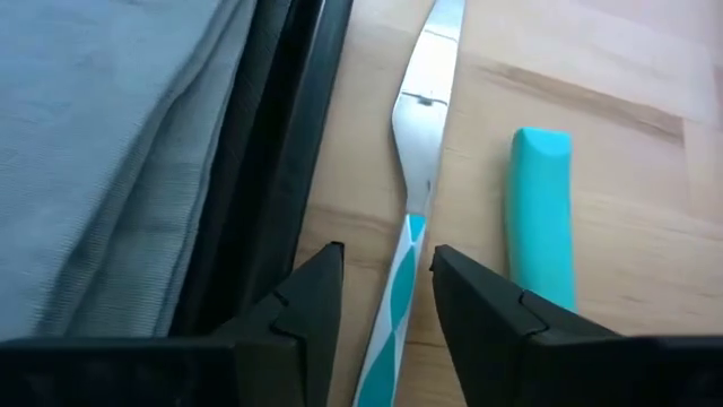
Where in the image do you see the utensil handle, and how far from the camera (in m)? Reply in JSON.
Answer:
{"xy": [398, 287], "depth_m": 0.108}

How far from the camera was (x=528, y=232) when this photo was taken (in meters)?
0.112

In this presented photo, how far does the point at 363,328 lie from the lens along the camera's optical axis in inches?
4.19

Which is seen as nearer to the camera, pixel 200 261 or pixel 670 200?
pixel 200 261

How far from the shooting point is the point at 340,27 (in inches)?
4.98

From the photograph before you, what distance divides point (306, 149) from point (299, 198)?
15 millimetres

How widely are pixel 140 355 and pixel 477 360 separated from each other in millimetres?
63

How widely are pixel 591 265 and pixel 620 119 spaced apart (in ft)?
0.207

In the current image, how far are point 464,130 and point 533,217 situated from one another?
0.129 feet

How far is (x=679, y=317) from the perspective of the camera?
4.89 inches

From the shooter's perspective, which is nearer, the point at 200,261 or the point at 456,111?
the point at 200,261

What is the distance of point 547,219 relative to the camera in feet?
0.370

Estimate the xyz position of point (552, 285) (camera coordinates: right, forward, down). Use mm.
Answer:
(57, 108, 24)

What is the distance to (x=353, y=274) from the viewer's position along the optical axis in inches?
4.35

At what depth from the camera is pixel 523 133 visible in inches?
4.77

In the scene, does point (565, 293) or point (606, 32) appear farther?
point (606, 32)

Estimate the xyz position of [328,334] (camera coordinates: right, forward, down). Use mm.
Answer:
(-7, 84, 30)

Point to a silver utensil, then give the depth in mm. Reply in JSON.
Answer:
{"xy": [420, 147], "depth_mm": 125}

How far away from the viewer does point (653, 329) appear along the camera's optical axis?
0.398ft
